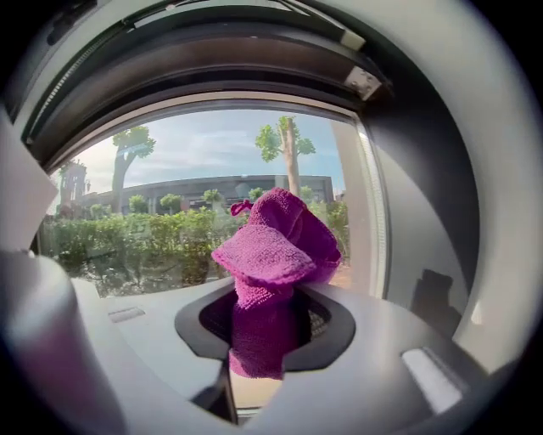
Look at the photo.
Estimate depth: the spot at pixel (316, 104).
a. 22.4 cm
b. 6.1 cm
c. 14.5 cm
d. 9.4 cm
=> c
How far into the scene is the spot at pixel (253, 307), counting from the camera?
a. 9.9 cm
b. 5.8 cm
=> b
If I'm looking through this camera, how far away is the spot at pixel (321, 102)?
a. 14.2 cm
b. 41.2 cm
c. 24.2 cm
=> a
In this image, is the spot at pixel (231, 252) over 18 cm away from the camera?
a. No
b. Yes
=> a
